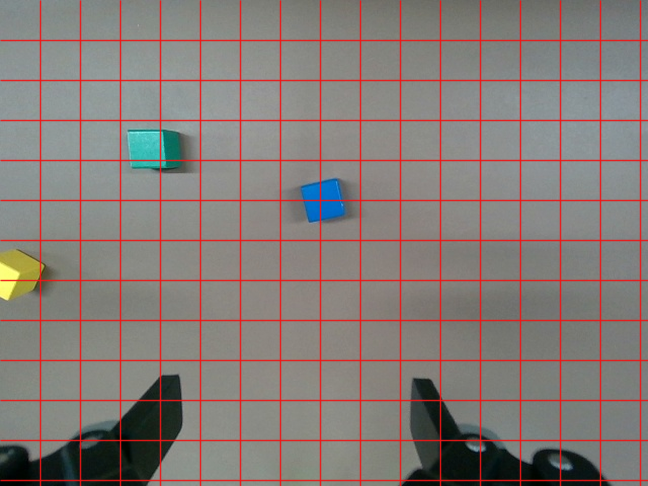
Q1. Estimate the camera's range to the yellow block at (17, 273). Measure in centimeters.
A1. About 55.1 cm.

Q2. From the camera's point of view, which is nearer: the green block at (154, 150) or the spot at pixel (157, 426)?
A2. The spot at pixel (157, 426).

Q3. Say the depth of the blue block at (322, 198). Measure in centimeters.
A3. About 51.6 cm.

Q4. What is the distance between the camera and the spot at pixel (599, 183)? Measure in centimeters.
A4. About 54.9 cm.

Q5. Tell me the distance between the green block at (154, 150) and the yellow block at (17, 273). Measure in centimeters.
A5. About 27.6 cm.

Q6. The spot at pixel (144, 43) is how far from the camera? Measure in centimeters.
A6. About 52.7 cm.

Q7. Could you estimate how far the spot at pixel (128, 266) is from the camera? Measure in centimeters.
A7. About 59.3 cm.

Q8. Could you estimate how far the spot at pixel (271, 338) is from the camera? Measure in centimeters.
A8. About 61.1 cm.

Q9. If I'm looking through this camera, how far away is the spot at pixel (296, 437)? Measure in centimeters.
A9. About 64.7 cm.

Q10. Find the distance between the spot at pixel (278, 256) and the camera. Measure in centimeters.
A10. About 58.4 cm.

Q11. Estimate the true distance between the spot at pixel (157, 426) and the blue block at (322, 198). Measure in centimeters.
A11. About 40.8 cm.

